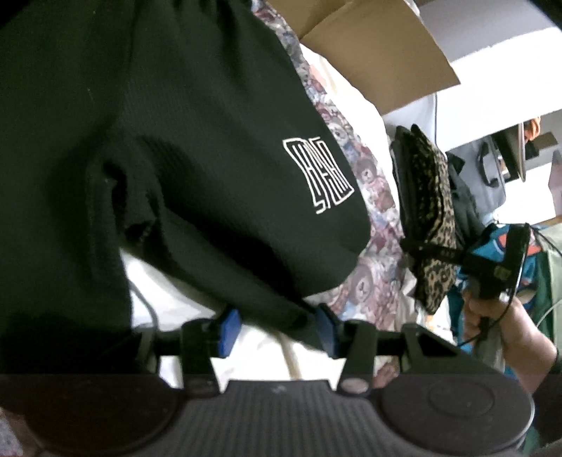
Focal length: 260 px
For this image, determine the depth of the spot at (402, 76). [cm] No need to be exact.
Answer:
roughly 31 cm
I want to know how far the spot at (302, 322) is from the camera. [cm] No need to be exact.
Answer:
roughly 17 cm
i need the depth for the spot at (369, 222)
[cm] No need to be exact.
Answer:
roughly 27 cm
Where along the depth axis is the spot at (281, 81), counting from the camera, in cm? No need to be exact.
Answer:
roughly 23 cm
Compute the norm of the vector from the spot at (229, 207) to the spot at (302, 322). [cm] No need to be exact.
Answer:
roughly 9 cm
